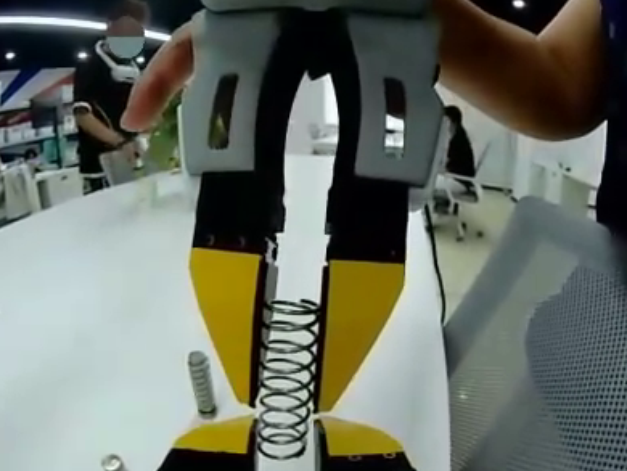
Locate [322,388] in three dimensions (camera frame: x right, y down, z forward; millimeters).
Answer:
(3, 42, 88)

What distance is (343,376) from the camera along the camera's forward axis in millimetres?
87

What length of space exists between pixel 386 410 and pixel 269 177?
218 millimetres

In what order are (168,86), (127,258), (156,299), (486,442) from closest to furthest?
(168,86)
(486,442)
(156,299)
(127,258)

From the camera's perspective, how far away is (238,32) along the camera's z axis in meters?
0.098

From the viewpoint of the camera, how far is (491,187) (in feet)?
14.822

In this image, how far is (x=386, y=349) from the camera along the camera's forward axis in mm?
311

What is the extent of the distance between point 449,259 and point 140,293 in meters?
2.508

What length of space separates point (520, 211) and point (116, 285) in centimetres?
50.8

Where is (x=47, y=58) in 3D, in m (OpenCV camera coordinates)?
(-3.581, -2.549, 3.123)

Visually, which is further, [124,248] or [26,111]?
[26,111]

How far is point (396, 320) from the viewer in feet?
1.175

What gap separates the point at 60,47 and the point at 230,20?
528.0cm

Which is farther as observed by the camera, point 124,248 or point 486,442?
point 124,248

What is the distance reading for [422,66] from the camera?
0.313 ft

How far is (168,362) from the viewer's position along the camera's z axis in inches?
11.06

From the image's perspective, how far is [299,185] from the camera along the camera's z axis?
1069mm

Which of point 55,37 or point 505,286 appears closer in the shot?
point 505,286

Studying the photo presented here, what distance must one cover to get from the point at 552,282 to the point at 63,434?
0.413m

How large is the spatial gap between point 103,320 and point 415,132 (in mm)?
391

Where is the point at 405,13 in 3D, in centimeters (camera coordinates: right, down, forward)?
(3.3, -7.7, 9.6)

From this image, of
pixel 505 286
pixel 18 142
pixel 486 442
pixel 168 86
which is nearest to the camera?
pixel 168 86

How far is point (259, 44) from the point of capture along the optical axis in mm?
98
